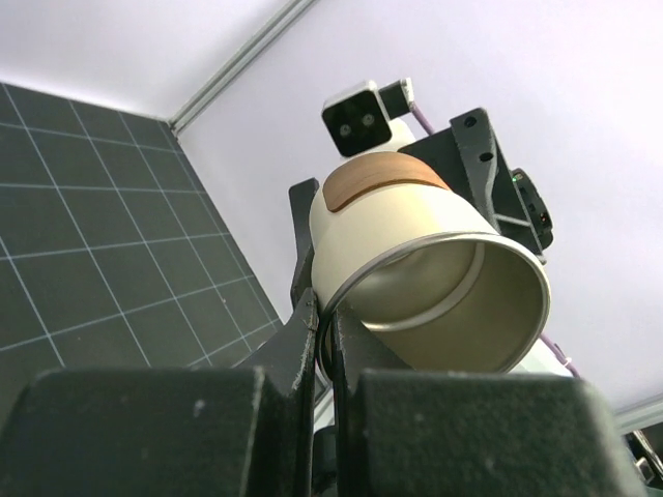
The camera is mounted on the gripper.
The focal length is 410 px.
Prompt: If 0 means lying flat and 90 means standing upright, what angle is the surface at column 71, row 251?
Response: approximately 0°

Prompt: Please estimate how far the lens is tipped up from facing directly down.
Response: approximately 69°

